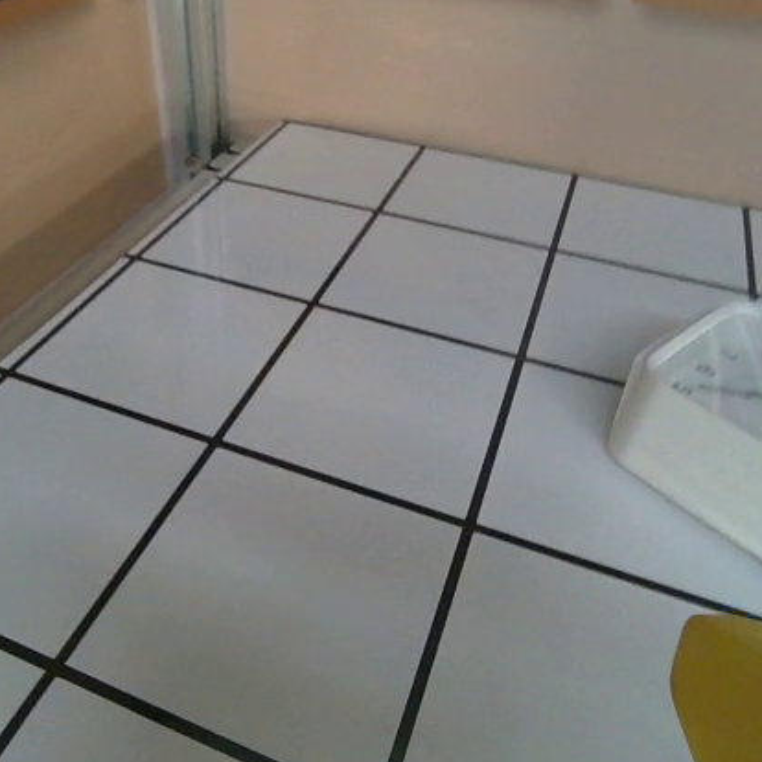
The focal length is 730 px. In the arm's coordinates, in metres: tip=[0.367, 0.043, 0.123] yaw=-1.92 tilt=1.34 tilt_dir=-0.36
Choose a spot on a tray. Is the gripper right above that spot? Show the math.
Tray: pixel (757, 429)
Where the gripper would land: below the picture
Error right in the picture: about 0.154 m
Error up in the picture: about 0.129 m
Picture right, in the arm's axes = (cos(yaw), sin(yaw)) = (cos(-1.92), sin(-1.92)) = (-0.342, -0.940)
Picture up, in the arm's axes = (-sin(yaw), cos(yaw)) = (0.940, -0.342)
Move = error right * picture right + error up * picture up = 0.154 * (-0.342, -0.940) + 0.129 * (0.940, -0.342) = (0.069, -0.189) m
Goal = tip + move = (0.367, 0.043) + (0.069, -0.189) = (0.436, -0.146) m
Distance to move = sqrt(0.069^2 + (-0.189)^2) = 0.201 m
Lined up (within 0.02 m)? 0.201 >= 0.02, so no
